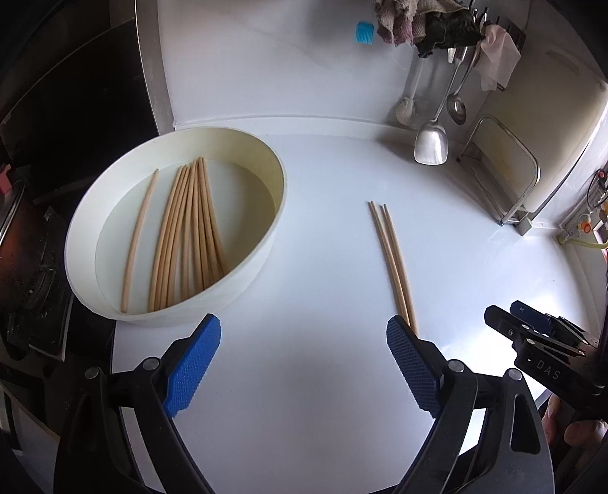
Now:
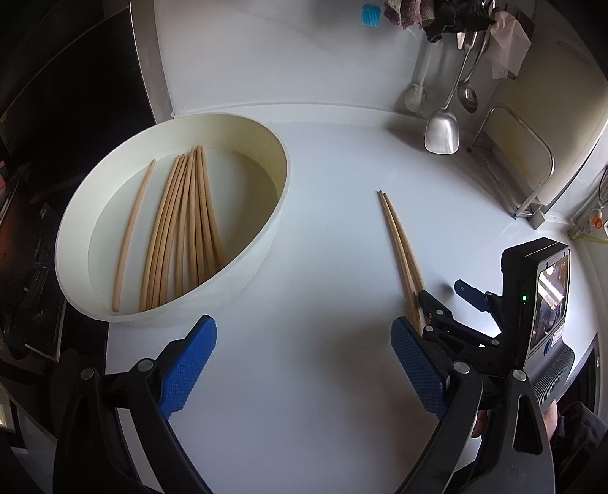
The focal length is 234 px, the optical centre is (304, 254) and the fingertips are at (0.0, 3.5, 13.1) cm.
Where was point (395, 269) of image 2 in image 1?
[386, 275]
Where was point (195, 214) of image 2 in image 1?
[199, 221]
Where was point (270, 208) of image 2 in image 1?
[269, 218]
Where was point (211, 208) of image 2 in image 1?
[214, 216]
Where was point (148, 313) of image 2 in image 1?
[155, 314]
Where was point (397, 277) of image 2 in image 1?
[388, 282]
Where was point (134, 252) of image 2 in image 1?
[142, 257]
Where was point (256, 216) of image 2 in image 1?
[256, 225]
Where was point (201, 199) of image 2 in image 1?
[204, 208]
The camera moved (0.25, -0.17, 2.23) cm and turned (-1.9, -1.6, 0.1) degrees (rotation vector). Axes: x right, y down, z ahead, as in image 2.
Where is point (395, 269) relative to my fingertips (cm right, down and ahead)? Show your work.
Same point in image 1: (386, 275)
Lens distortion: small
Without the rotation = (386, 275) rotated by (1.9, 1.6, -0.1) degrees = (393, 267)
Disparity in x = 393 − 395 = -2 px, too small to triangulate
Depth ≈ 24.9 cm
Right of the camera ≈ 10.3 cm
Down from the camera ≈ 1.7 cm
From the fingertips = (right, down, depth) − fingertips = (10.3, 1.7, 24.9) − (0.0, 3.5, 13.1) = (10.3, -1.8, 11.8) cm
Would closing now pinch that exact spot? no
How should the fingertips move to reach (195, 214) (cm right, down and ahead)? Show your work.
Same point in image 1: (199, 221)
Lens distortion: too large to triangulate
Depth ≈ 23.2 cm
Right of the camera ≈ -11.8 cm
Down from the camera ≈ -4.4 cm
From the fingertips = (right, down, depth) − fingertips = (-11.8, -4.4, 23.2) − (0.0, 3.5, 13.1) = (-11.8, -7.9, 10.1) cm
Would closing now pinch that exact spot? no
